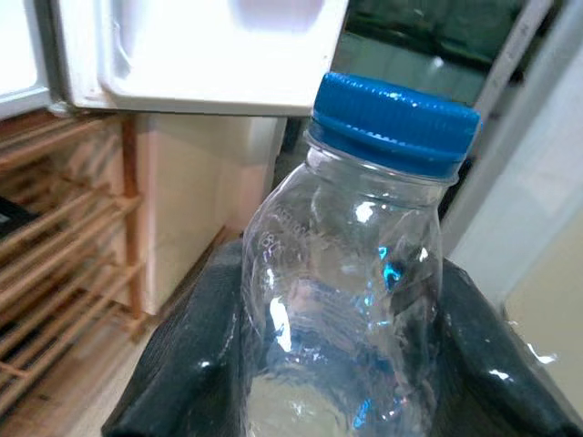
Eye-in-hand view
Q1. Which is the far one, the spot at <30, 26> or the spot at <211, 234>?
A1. the spot at <211, 234>

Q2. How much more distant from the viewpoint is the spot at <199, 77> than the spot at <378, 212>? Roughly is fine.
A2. about 37 centimeters

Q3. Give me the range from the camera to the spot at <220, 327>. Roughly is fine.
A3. about 6 centimeters

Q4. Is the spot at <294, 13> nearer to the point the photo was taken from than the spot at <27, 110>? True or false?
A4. false

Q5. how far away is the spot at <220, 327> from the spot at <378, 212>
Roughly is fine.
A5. about 4 centimeters

